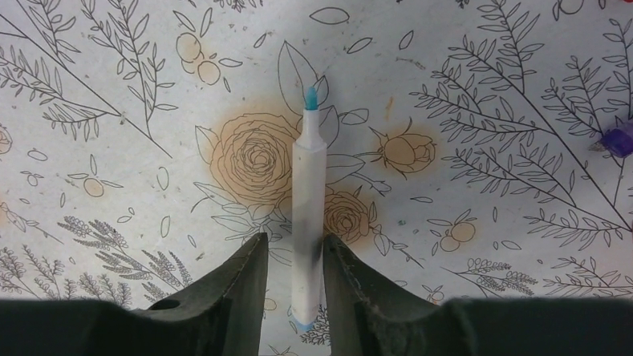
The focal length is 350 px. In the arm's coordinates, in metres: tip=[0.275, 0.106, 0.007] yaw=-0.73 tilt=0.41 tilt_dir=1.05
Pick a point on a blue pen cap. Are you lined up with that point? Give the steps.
Blue pen cap: pixel (617, 139)
Going straight down, the gripper lands at: (294, 238)
Offset right in the image ≈ 0.111 m
Offset up in the image ≈ 0.047 m
Image right, in the arm's axes = (cos(yaw), sin(yaw)) = (cos(-0.73), sin(-0.73)) = (0.745, -0.667)
Image up, in the arm's axes = (-sin(yaw), cos(yaw)) = (0.667, 0.745)
Move = offset right × image right + offset up × image up = 0.111 × (0.745, -0.667) + 0.047 × (0.667, 0.745) = (0.114, -0.039) m
Goal = tip + move = (0.275, 0.106) + (0.114, -0.039) = (0.389, 0.067) m
Distance to move = √(0.114² + (-0.039)²) = 0.120 m
Lined up (within 0.02 m)? 0.120 ≥ 0.02, so no
